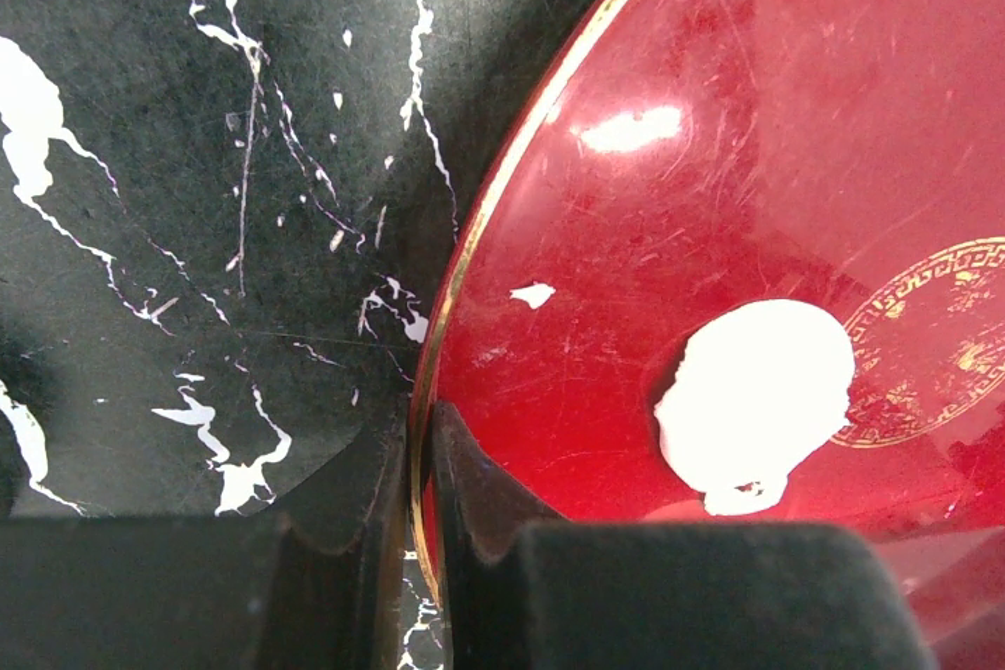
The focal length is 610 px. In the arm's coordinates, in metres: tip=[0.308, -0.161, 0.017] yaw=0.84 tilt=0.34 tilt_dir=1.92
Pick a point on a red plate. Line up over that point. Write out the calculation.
Red plate: pixel (771, 149)
Spot straight below the gripper: (417, 408)
Offset right in the picture ≈ 0.075 m
Offset up in the picture ≈ 0.060 m
Picture right, in the arm's axes = (cos(yaw), sin(yaw)) = (cos(0.84), sin(0.84)) = (0.667, 0.745)
Picture up, in the arm's axes = (-sin(yaw), cos(yaw)) = (-0.745, 0.667)
Move = offset right × picture right + offset up × picture up = 0.075 × (0.667, 0.745) + 0.060 × (-0.745, 0.667) = (0.005, 0.096) m
Goal = tip + move = (0.308, -0.161) + (0.005, 0.096) = (0.313, -0.065) m
Distance to move = √(0.005² + 0.096²) = 0.096 m
Lined up before moving (within 0.02 m)? 0.096 ≥ 0.02, so no
